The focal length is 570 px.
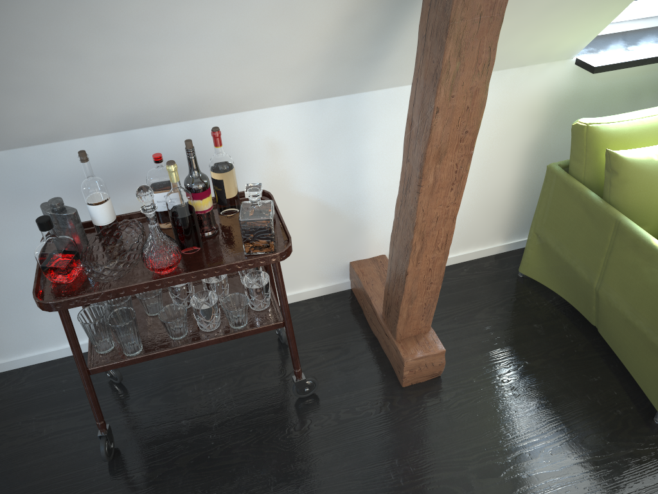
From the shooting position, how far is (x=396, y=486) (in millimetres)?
1894

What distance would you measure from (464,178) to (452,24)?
500mm

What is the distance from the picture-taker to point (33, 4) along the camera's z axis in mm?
1261

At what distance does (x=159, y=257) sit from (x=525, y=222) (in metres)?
1.86

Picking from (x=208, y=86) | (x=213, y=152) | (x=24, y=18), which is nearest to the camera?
(x=24, y=18)

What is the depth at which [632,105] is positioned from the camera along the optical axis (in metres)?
2.56

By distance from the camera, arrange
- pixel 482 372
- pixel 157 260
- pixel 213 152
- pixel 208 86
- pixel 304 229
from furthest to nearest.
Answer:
pixel 304 229
pixel 482 372
pixel 213 152
pixel 208 86
pixel 157 260

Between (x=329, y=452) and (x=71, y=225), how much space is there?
3.76 ft

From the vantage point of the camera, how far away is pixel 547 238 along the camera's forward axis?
2448 millimetres

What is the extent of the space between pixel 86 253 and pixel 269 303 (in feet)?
2.08

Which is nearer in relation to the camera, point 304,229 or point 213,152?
point 213,152

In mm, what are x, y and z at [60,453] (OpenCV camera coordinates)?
(-961, 740, 2042)

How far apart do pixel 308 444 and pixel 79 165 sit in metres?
1.26

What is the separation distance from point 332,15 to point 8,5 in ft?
2.63

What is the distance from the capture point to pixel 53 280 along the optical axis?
1682 mm

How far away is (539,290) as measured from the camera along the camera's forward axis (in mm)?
2625

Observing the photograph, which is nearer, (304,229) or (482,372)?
(482,372)

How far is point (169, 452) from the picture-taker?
203 cm

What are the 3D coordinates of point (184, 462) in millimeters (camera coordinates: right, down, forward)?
(-505, 754, 1994)

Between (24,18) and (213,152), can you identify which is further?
(213,152)

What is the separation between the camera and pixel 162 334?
6.35ft

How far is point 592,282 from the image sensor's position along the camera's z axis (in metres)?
2.23

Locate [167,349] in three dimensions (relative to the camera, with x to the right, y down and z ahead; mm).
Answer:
(-529, 336, 1867)
